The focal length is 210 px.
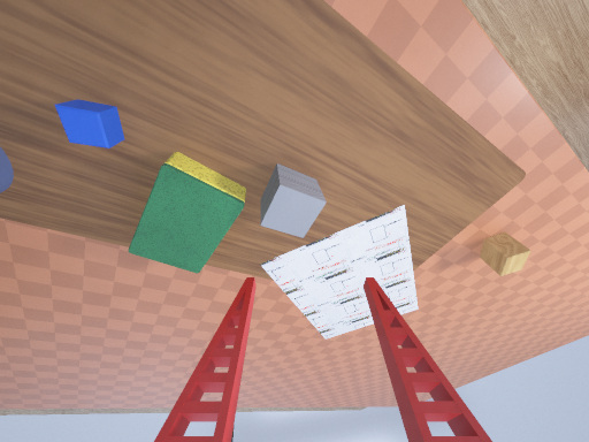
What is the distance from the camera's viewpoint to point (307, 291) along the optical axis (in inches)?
14.17

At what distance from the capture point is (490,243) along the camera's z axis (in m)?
0.32

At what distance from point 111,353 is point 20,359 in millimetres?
143

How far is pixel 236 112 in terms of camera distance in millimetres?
185

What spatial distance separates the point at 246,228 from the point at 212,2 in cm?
19.7

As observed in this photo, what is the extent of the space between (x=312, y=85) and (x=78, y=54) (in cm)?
17.1

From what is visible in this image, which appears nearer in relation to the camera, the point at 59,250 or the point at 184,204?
the point at 184,204

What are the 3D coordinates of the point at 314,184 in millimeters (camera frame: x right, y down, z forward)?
(21, -37, 218)

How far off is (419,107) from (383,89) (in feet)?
0.14

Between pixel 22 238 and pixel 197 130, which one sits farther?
pixel 22 238

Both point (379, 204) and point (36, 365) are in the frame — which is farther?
point (36, 365)

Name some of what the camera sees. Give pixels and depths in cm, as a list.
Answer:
- block [504, 253]: 30.6 cm
- cube [290, 202]: 19.1 cm
- sponge [186, 214]: 20.0 cm

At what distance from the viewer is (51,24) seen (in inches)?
5.53

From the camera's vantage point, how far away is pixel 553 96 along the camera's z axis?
3.330 feet

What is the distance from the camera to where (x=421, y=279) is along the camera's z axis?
381 mm

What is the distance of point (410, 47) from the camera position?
0.566 feet

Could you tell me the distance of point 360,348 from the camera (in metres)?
0.54

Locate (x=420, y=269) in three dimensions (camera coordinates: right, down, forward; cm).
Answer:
(21.5, 8.4, 36.3)
